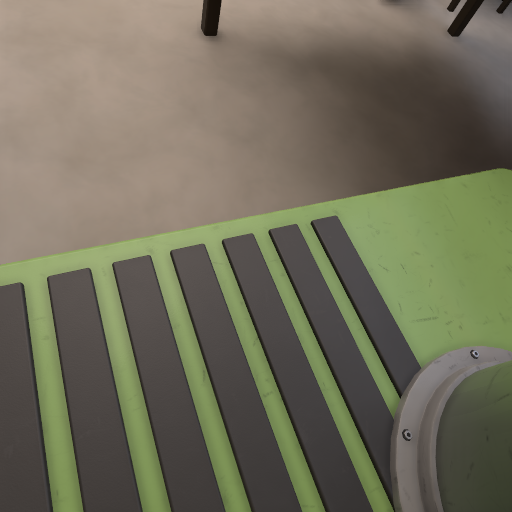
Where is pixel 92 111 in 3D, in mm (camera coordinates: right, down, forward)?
(-451, -399, 1017)

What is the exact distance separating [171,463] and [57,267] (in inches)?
5.90

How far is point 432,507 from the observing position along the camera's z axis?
0.713 feet

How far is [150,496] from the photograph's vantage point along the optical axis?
205 millimetres

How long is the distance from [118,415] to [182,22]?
1450mm

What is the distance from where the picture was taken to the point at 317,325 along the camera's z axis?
10.86 inches

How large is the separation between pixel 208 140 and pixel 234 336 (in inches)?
35.56

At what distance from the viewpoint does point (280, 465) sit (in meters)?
0.224

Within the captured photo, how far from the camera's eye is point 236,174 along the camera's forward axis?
3.359 ft

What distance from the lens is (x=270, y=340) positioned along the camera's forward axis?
0.262 m

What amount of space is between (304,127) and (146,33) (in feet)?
2.047

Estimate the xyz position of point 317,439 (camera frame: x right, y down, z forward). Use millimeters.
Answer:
(39, 118, 236)

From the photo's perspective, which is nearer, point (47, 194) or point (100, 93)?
point (47, 194)

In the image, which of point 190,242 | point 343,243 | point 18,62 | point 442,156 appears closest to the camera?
point 190,242

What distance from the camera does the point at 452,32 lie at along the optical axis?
1.744m

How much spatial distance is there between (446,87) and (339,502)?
1.707 meters

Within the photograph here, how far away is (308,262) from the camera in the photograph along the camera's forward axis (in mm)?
302

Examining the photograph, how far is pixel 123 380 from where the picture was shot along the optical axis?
0.231 metres

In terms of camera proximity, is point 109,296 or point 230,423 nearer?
point 230,423

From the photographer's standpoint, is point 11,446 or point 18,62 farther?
point 18,62

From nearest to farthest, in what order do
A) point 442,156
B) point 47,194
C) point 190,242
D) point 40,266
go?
1. point 40,266
2. point 190,242
3. point 47,194
4. point 442,156

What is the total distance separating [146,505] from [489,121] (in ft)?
5.689

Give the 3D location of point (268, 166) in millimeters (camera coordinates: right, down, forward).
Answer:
(36, -259, 1067)
